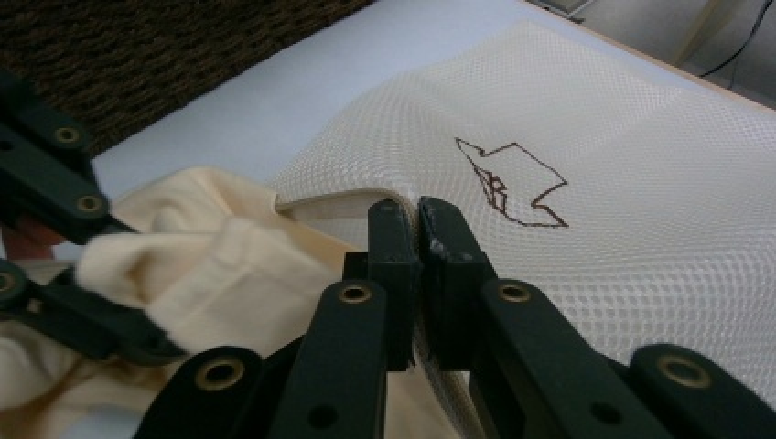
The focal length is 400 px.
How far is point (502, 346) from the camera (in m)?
0.064
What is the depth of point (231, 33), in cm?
31.3
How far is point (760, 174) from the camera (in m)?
0.257
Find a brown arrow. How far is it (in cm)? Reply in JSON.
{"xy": [511, 180], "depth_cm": 26.0}
